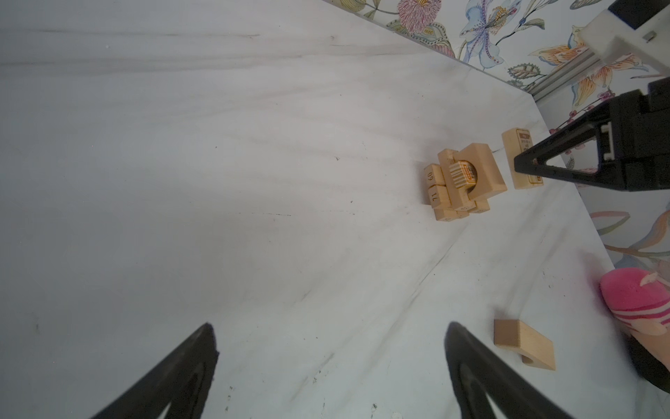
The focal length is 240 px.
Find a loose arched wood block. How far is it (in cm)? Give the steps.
Pixel: (525, 342)
Endpoints: (519, 354), (534, 329)
Apparent span = sqrt((534 - 519)^2 + (354 - 329)^2) = 29 px
Real span ≈ 3.4 cm
Distance from the camera = focal length * real span / apparent span = 240 * 3.4 / 29 = 28.1 cm
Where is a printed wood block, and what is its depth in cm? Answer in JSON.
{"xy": [512, 148], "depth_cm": 24.9}
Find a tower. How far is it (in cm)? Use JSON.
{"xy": [461, 185], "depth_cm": 27.8}
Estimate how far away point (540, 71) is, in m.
0.630
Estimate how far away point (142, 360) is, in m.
0.155
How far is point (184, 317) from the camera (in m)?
0.172
